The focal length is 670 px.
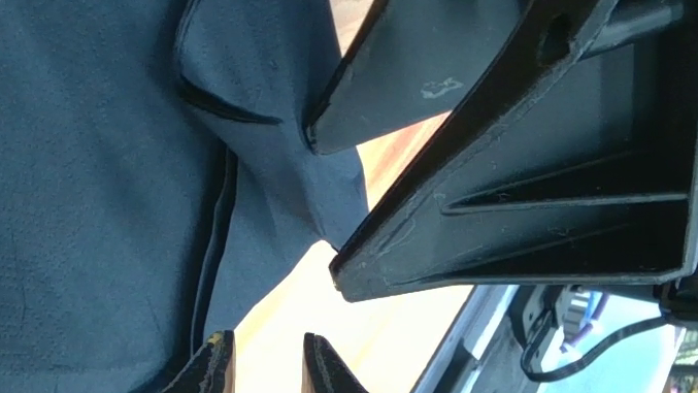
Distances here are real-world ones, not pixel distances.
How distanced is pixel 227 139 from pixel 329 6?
0.06m

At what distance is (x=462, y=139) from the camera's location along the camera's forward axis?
14.5 centimetres

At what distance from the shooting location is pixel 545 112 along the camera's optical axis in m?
0.14

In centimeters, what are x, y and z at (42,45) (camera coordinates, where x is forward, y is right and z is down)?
(16.0, -7.5, -3.7)

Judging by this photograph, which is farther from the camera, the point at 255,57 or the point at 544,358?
the point at 544,358

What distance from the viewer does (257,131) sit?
0.21 metres

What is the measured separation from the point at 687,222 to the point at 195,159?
0.13m

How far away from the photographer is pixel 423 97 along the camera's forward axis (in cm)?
22.0

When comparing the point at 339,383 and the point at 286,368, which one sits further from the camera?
the point at 286,368

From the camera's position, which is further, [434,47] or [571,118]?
[434,47]

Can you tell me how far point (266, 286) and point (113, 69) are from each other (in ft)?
0.32

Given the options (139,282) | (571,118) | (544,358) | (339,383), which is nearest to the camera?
(339,383)

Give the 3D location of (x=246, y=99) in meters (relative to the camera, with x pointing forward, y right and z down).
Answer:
(0.215, -0.033, -0.031)

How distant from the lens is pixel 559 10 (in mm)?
128

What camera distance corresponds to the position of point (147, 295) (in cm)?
19.6

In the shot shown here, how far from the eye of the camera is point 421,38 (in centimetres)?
20.7

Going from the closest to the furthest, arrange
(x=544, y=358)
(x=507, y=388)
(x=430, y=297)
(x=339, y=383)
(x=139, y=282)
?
(x=339, y=383)
(x=139, y=282)
(x=430, y=297)
(x=507, y=388)
(x=544, y=358)

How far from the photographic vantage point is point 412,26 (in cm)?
20.4

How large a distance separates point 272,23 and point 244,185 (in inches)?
2.06

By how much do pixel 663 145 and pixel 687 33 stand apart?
2.8 centimetres

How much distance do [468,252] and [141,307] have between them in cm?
9.7

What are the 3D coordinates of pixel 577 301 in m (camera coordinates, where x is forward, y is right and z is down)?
(0.538, 0.176, 0.083)

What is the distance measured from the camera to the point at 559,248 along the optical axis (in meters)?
0.17
